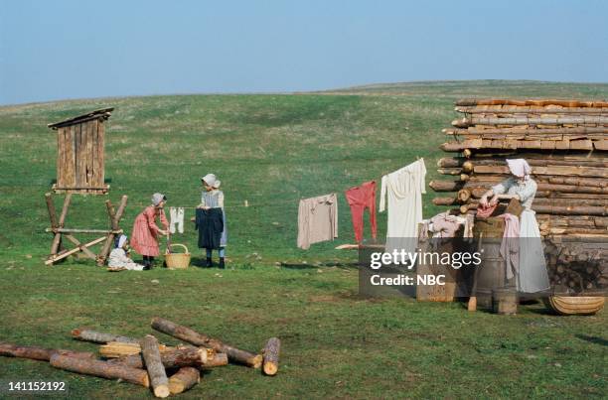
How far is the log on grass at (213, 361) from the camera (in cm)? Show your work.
Endpoints: (201, 366), (228, 361)
True size ≈ 31.3 cm
Size in the image = √((228 − 201)² + (366 − 361)²) = 27 px
Focal length ≈ 980 px
Distance = focal length × true size ÷ size in the image = 980 × 31.3 ÷ 27 = 1136.1 cm
